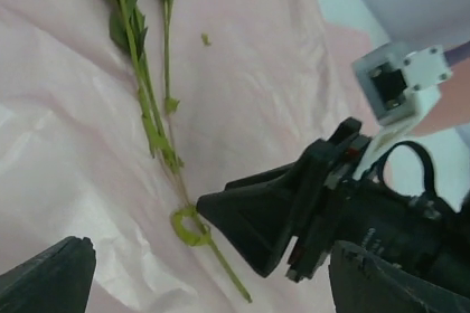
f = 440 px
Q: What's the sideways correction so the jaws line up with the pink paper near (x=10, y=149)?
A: left by 12.1 cm
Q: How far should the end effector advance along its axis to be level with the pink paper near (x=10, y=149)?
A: 11.0 cm
